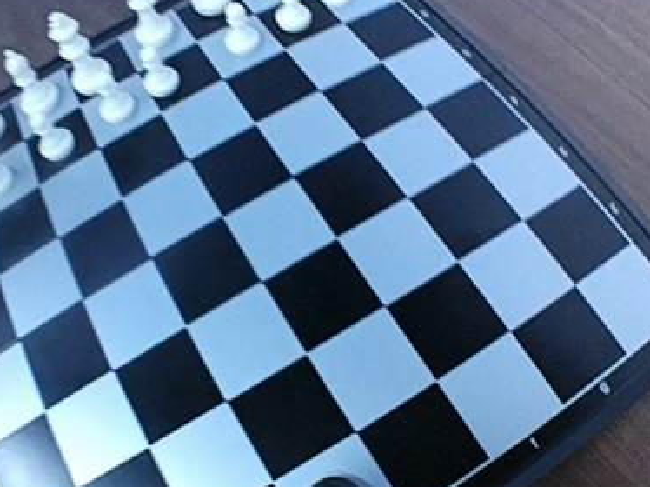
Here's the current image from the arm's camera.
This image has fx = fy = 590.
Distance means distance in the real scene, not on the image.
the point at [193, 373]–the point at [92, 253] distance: 7 centimeters
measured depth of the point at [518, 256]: 21 centimeters
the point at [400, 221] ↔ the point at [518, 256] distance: 5 centimeters
